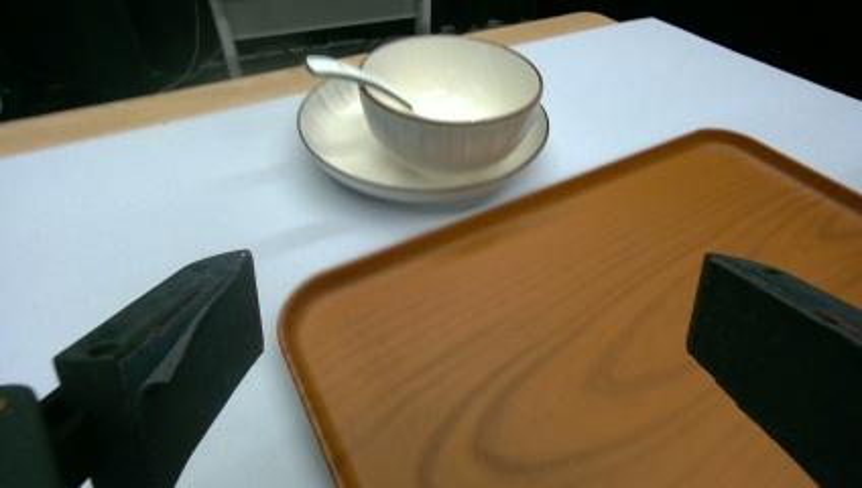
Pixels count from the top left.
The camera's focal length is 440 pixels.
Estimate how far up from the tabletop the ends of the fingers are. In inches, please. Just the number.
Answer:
4.3
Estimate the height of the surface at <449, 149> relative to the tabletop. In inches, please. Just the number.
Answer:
2.1
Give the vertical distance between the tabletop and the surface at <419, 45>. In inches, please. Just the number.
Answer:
2.8
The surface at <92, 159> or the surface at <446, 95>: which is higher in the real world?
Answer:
surface at <446, 95>
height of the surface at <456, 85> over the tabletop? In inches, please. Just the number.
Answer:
1.9
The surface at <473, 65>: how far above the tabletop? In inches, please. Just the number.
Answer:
2.4
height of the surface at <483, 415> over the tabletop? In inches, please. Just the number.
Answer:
0.0
